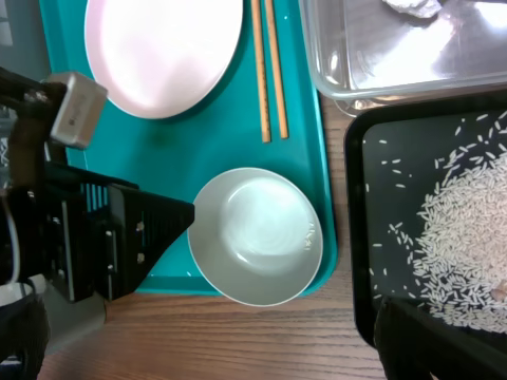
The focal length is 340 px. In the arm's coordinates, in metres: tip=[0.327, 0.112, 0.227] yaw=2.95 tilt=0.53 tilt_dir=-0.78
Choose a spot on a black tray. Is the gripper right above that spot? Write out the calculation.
Black tray: at (416, 126)
Spot straight below the gripper: (324, 196)
Offset right in the image ≈ 0.065 m
Offset up in the image ≈ 0.059 m
Image right, in the arm's axes = (cos(yaw), sin(yaw)) = (cos(2.95), sin(2.95)) = (-0.982, 0.190)
Image up, in the arm's axes = (-sin(yaw), cos(yaw)) = (-0.190, -0.982)
Move = offset right × image right + offset up × image up = 0.065 × (-0.982, 0.190) + 0.059 × (-0.190, -0.982) = (-0.075, -0.046) m
Goal = tip + move = (0.327, 0.112) + (-0.075, -0.046) = (0.252, 0.066) m
Length of the move = √((-0.075)² + (-0.046)²) = 0.088 m
Lined up (within 0.02 m)? 0.088 ≥ 0.02, so no
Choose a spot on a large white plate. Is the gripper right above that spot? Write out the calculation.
Large white plate: at (161, 42)
Spot straight below the gripper: (324, 196)
Offset right in the image ≈ -0.172 m
Offset up in the image ≈ 0.147 m
Image right, in the arm's axes = (cos(yaw), sin(yaw)) = (cos(2.95), sin(2.95)) = (-0.982, 0.190)
Image up, in the arm's axes = (-sin(yaw), cos(yaw)) = (-0.190, -0.982)
Move = offset right × image right + offset up × image up = -0.172 × (-0.982, 0.190) + 0.147 × (-0.190, -0.982) = (0.141, -0.177) m
Goal = tip + move = (0.327, 0.112) + (0.141, -0.177) = (0.468, -0.065) m
Length of the move = √(0.141² + (-0.177)²) = 0.226 m
Lined up (within 0.02 m)? 0.226 ≥ 0.02, so no
